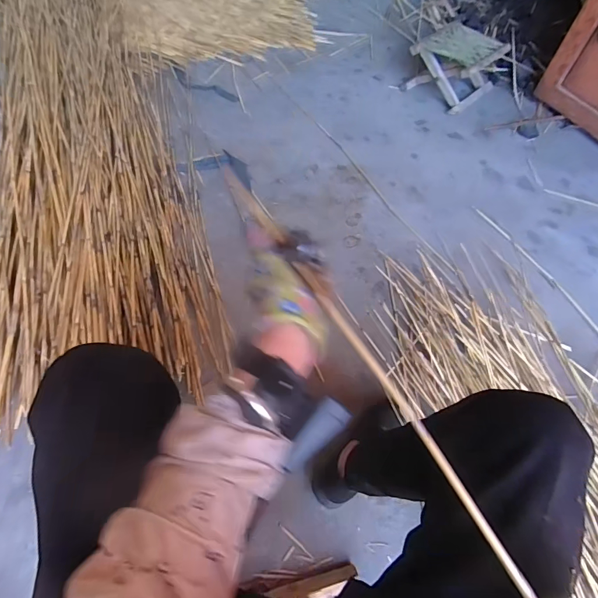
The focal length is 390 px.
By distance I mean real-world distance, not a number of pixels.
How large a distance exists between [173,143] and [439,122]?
0.874 m

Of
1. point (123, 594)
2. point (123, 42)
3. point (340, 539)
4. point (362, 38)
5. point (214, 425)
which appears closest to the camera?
point (123, 594)

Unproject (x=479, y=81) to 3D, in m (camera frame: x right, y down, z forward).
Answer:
(0.642, -0.772, 1.395)

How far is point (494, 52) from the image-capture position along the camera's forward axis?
1.272m

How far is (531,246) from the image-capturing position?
3.405 ft

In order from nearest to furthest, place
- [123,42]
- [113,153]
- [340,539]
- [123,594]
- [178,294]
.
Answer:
[123,594] < [340,539] < [178,294] < [113,153] < [123,42]

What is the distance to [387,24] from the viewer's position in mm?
1623

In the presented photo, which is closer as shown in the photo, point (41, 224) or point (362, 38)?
point (41, 224)

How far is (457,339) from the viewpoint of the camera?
809mm

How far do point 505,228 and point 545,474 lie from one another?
0.853 meters

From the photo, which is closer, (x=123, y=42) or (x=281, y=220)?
(x=281, y=220)

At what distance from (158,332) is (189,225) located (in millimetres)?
329

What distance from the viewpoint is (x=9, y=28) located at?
1.298 meters

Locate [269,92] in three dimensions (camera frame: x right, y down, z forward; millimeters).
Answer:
(-104, -731, 1391)

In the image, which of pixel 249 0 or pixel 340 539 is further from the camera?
pixel 249 0

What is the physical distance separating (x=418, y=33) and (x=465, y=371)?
1460 millimetres

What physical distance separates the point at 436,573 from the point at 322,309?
30.1cm

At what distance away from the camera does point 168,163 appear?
113.3 centimetres

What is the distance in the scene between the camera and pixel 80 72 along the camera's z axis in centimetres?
121.5

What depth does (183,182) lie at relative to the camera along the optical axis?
1121mm

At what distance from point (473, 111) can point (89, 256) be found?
50.38 inches

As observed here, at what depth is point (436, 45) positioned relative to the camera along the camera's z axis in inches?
51.51

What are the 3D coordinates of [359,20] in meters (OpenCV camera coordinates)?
(0.251, -1.162, 1.633)
